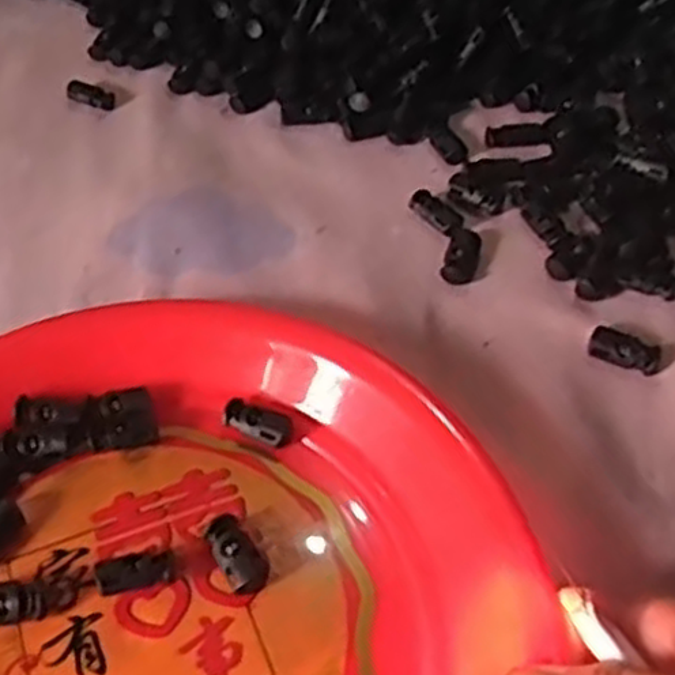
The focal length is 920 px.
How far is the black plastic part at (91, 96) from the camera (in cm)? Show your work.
Opposite edges: (66, 87), (116, 102)
Actual span ~ 3.0 cm
Span in pixels = sqrt((116 - 66)**2 + (102 - 87)**2) = 52 px
Distance from the camera = focal length * actual span / span in pixels = 920 * 3.0 / 52 = 53.1 cm
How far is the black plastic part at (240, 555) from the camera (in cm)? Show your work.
Opposite edges: (215, 517), (260, 591)
Actual span ~ 3.0 cm
Span in pixels = sqrt((260 - 215)**2 + (591 - 517)**2) = 87 px
Distance from the camera = focal length * actual span / span in pixels = 920 * 3.0 / 87 = 31.7 cm
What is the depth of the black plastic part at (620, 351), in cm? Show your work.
Opposite edges: (588, 338), (663, 363)
Actual span ~ 3.3 cm
Span in pixels = sqrt((663 - 588)**2 + (363 - 338)**2) = 79 px
Distance from the camera = focal length * actual span / span in pixels = 920 * 3.3 / 79 = 38.4 cm
